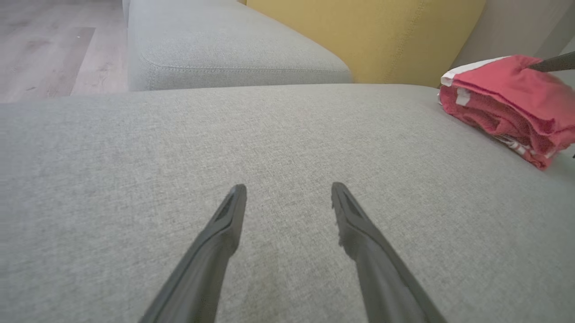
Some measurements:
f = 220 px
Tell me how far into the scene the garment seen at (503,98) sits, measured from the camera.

26.6 centimeters from the camera.

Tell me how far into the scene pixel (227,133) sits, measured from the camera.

18.6 centimeters from the camera.

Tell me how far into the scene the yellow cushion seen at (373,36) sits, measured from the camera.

60.5 centimeters from the camera.

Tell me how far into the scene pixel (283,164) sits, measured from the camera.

16.7 centimeters from the camera.

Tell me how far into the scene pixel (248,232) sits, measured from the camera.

12.0 centimeters from the camera.

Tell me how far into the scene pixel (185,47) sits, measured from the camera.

44.0 centimeters from the camera.

